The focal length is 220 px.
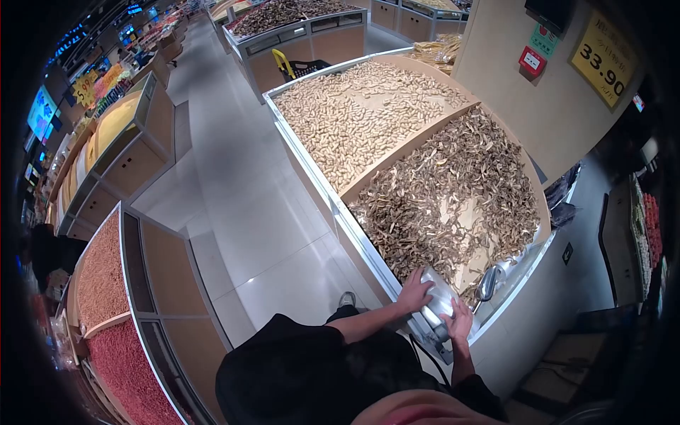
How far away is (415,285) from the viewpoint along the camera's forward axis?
586mm

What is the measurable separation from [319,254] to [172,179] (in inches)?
78.44

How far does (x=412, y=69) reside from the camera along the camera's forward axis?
972 mm

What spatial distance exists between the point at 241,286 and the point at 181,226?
932mm

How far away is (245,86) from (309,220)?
258.6 centimetres

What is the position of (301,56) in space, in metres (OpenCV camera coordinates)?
(-0.513, -1.726, 2.007)

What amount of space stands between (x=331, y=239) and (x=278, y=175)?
2.669 feet

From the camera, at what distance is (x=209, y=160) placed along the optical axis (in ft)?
6.743

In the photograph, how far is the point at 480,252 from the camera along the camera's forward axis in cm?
69.4

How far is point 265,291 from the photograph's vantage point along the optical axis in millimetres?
1430

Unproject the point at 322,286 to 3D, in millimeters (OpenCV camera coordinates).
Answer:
(-166, 560, 1448)

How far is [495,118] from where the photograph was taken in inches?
28.39

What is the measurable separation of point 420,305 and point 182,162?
278.2cm

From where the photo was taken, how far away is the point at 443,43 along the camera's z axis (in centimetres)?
122.5

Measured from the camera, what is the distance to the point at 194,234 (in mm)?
1647

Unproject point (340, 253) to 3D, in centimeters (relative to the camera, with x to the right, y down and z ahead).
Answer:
(-4.0, 33.6, 155.2)

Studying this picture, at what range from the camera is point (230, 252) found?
1588mm

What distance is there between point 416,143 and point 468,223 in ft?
1.181
